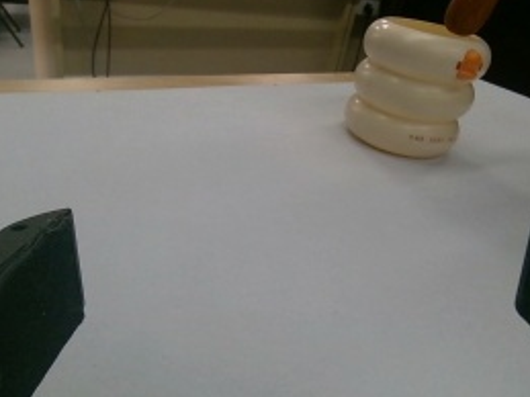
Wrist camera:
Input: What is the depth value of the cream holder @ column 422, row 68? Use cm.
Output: 34.2
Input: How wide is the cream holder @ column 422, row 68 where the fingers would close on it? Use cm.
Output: 9.6
